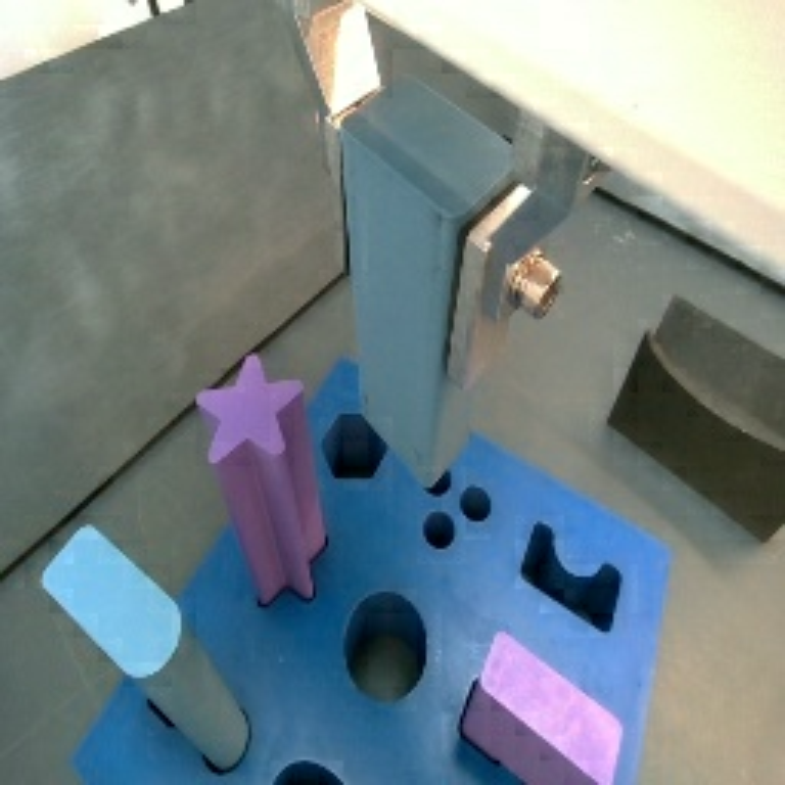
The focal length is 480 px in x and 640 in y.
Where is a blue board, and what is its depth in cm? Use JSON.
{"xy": [283, 663], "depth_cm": 24.3}
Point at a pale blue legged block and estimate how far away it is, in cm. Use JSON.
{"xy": [418, 167], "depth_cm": 12.2}
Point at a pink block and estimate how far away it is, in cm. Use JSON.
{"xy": [259, 452], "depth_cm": 18.9}
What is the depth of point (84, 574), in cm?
15.9
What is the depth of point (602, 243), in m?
0.503
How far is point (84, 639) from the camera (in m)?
0.297
